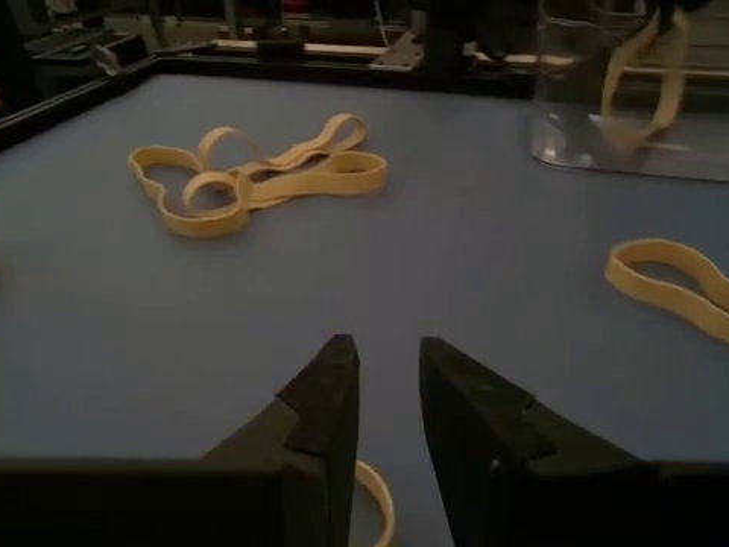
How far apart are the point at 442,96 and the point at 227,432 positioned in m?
0.445

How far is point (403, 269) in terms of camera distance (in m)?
0.296

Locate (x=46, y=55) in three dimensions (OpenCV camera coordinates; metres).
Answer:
(-1.274, -0.872, 1.916)

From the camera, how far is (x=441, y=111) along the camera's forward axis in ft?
1.644

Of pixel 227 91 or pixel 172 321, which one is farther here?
pixel 227 91

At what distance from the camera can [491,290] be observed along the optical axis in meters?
0.278

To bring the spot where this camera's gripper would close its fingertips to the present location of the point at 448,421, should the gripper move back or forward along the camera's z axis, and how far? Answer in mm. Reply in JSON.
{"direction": "back", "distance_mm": 25}

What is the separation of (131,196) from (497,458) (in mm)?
374

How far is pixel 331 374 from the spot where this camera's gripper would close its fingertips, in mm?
28

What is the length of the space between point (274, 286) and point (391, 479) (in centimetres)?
13.4

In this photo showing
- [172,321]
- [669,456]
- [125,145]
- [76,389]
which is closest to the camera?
[669,456]

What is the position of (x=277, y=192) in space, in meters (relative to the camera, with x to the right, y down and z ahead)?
(-0.064, -0.059, 0.358)

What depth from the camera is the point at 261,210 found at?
0.352 m

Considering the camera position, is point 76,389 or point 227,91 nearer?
point 76,389

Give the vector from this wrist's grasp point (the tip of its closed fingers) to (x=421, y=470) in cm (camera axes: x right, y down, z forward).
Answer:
(1.6, 5.8, 8.4)

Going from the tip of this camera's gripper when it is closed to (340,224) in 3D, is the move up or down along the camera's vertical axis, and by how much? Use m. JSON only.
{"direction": "up", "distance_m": 0.054}

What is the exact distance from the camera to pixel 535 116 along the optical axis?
48.3 cm

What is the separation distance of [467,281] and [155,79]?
1.724 feet

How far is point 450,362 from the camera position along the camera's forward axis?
0.302 feet

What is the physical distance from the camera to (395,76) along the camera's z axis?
0.553m

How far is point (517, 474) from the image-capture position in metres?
0.061

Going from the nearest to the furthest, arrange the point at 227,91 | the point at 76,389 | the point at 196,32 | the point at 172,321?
the point at 76,389 < the point at 172,321 < the point at 227,91 < the point at 196,32

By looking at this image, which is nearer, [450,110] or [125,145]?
[125,145]

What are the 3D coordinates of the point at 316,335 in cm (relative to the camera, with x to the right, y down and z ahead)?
(-2.5, 3.2, 25.4)

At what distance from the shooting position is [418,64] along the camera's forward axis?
0.558 meters

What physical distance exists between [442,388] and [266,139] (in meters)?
0.409

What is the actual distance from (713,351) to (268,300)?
22.6cm
